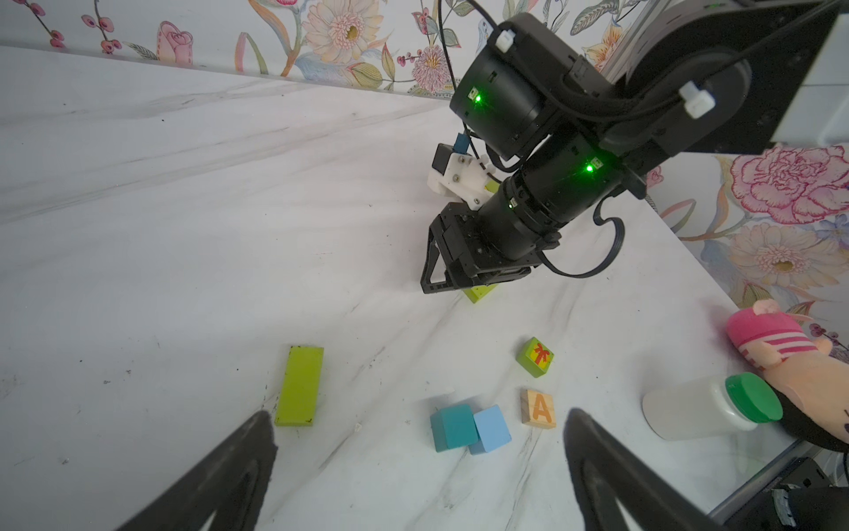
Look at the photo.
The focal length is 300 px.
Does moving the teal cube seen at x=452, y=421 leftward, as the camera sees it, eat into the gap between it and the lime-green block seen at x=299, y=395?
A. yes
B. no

A. yes

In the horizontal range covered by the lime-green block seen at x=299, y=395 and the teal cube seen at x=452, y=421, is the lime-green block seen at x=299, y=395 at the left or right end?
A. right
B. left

B. left

